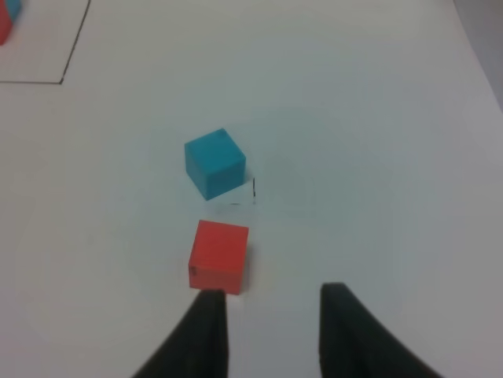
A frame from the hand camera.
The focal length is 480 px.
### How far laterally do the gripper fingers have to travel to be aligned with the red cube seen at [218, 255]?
Left 0.022 m.

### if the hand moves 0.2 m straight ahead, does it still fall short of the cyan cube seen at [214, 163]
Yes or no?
Yes.

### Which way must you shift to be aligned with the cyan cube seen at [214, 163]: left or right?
Left.

